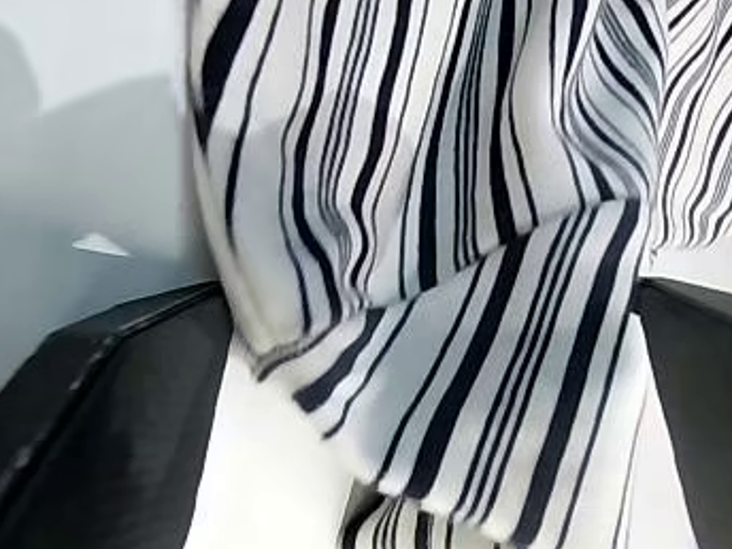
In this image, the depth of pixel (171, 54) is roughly 91 millimeters.
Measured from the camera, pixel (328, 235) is 101 millimeters away.
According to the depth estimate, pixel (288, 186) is 98 millimeters from the camera.
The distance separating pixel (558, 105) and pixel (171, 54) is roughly 70 millimeters.
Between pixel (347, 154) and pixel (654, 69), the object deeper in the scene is pixel (654, 69).
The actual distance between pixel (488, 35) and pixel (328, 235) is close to 53 millimeters.
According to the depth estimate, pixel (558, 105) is 120 millimeters from the camera.
